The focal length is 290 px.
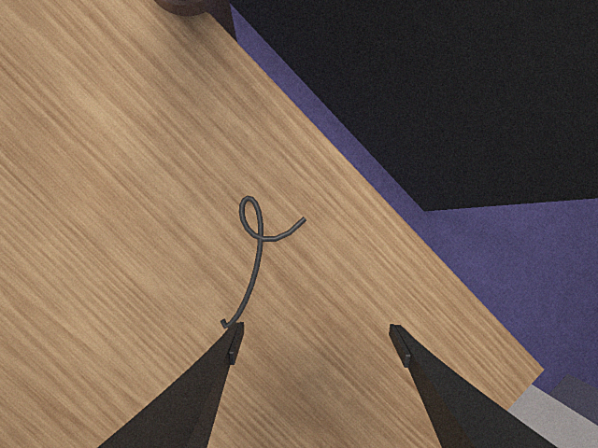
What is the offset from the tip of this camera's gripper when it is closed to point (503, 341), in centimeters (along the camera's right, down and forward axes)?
(25.3, 9.6, 21.7)

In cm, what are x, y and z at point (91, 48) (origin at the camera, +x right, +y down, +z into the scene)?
(-23.4, -19.9, 32.4)

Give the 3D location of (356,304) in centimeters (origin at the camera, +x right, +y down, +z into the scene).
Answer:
(7.0, 9.9, 35.2)

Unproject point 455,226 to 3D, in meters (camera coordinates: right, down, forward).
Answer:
(0.646, 0.010, 1.186)

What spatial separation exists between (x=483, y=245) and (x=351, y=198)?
1108mm

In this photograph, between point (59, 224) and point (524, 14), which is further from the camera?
point (524, 14)

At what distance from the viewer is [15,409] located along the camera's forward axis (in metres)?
0.318

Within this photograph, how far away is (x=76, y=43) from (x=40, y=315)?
308 mm

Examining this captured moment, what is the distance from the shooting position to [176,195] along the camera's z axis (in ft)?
1.090

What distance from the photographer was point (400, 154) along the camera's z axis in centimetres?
97.7

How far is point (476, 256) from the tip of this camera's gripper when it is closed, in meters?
1.274

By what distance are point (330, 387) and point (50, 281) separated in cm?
34.4

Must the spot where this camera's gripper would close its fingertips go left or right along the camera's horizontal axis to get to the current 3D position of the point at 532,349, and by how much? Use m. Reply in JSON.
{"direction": "right", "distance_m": 0.980}

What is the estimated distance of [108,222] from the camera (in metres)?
0.326

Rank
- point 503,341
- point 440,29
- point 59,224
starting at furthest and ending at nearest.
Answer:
point 440,29
point 503,341
point 59,224

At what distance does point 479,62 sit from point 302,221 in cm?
47.2

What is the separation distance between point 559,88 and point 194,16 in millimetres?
546

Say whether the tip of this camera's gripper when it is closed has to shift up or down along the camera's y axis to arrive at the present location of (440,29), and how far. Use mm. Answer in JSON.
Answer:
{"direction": "up", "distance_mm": 415}

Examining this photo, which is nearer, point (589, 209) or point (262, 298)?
point (262, 298)

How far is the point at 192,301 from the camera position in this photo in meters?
0.335

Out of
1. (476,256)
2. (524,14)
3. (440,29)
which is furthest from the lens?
(476,256)

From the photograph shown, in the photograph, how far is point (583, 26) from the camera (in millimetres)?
377

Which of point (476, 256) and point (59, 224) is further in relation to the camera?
point (476, 256)

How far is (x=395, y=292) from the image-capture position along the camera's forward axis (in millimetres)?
356

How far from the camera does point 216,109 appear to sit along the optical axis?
33.6 centimetres

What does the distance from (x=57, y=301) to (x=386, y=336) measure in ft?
1.259

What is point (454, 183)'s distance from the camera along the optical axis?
86.2 cm
